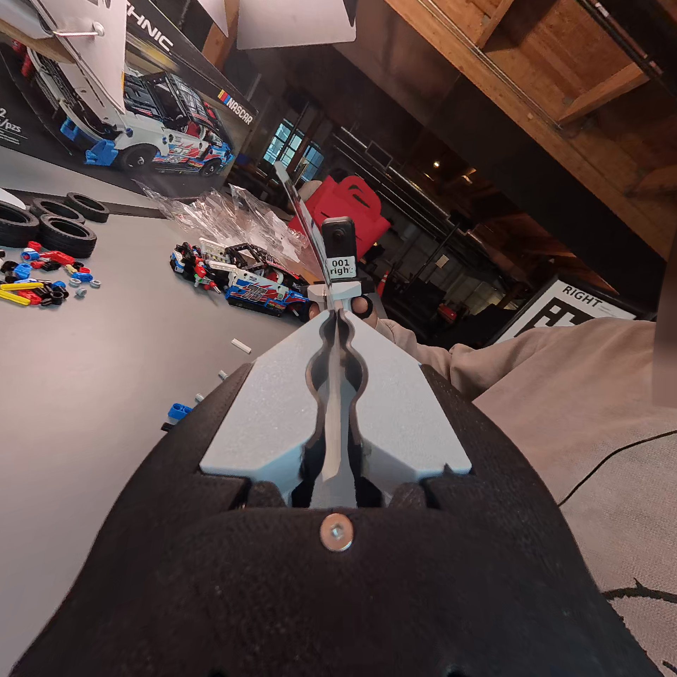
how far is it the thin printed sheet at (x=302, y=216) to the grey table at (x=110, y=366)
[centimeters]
About 18.5 centimeters
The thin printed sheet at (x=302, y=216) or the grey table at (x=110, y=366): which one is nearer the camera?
The thin printed sheet
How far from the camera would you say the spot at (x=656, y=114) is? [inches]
About 107.4 inches
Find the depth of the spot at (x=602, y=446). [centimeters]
About 24.5 centimeters
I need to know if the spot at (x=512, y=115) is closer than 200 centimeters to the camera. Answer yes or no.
No
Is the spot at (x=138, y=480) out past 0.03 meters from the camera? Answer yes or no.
Yes
